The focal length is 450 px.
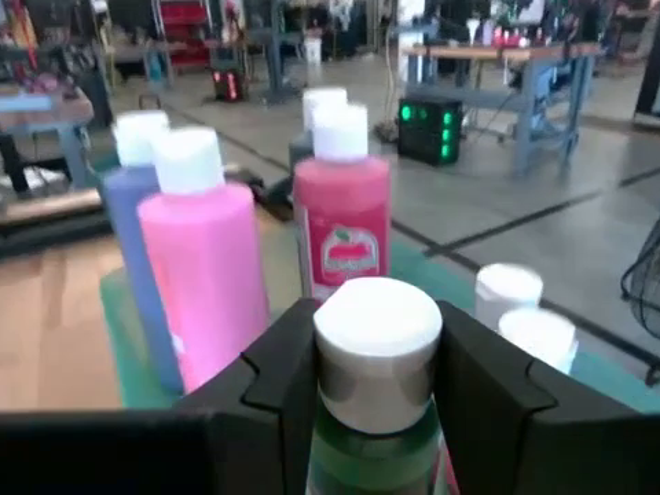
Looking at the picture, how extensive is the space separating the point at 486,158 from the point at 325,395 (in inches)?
146.34

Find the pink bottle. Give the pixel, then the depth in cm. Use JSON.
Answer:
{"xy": [215, 277], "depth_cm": 18.6}

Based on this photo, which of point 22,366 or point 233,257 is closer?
point 233,257

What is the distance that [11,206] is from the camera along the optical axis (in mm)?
595

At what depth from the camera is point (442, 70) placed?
3.78m

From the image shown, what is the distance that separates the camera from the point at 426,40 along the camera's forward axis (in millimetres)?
3669

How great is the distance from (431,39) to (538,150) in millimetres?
1278

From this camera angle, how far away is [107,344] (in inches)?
12.82

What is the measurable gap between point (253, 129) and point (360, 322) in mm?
4762

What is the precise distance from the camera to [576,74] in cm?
310.8

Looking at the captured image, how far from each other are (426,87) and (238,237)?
375.7 cm

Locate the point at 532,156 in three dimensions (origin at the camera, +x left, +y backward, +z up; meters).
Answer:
(-1.557, -3.388, 0.701)

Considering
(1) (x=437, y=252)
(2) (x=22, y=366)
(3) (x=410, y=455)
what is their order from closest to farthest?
1. (3) (x=410, y=455)
2. (2) (x=22, y=366)
3. (1) (x=437, y=252)

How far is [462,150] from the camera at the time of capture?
3730mm

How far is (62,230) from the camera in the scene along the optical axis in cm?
48.5

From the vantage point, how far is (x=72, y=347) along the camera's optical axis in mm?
327

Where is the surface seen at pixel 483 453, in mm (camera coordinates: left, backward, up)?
(-26, -74, -34)

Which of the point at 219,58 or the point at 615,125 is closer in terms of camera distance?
the point at 615,125

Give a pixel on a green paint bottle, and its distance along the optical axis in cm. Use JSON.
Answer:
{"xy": [371, 440], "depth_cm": 9.3}
